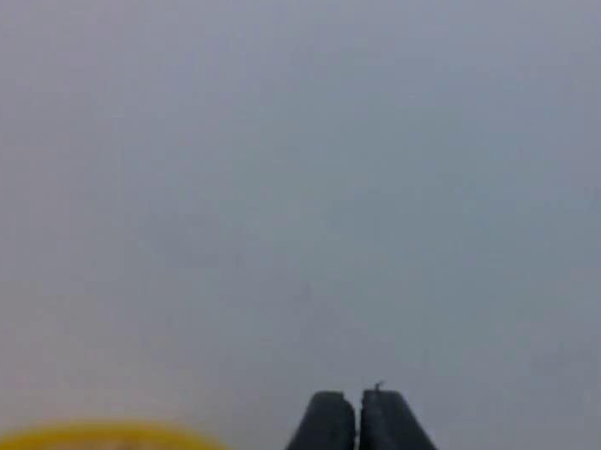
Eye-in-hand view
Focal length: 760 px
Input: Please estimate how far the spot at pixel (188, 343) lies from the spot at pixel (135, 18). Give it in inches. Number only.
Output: 10.1
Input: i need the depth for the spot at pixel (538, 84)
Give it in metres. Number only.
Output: 0.564
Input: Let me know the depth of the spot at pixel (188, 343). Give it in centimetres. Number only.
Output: 62.9
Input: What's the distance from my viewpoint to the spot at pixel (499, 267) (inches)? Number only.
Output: 24.3
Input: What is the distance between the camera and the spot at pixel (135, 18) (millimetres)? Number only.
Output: 531
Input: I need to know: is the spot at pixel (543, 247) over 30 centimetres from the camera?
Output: yes
